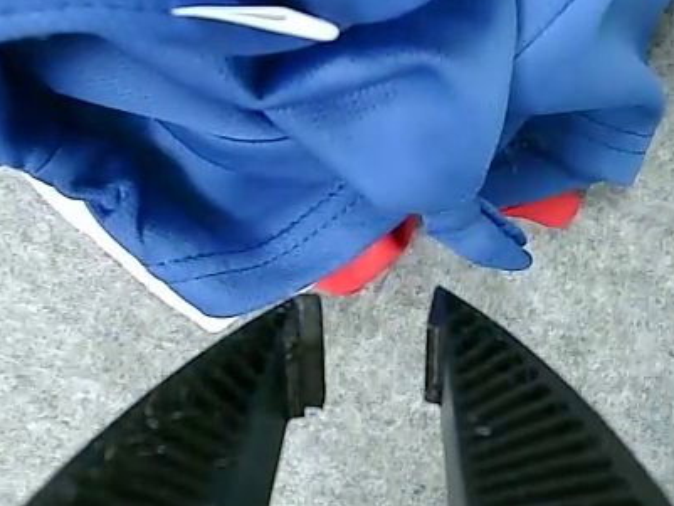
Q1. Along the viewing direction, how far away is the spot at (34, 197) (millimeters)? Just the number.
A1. 257

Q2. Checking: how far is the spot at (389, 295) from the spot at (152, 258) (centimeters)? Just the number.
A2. 10.1

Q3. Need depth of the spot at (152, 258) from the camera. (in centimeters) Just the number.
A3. 18.2

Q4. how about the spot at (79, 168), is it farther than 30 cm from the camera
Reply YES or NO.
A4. NO

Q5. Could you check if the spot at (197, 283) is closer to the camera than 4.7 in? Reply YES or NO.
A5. NO

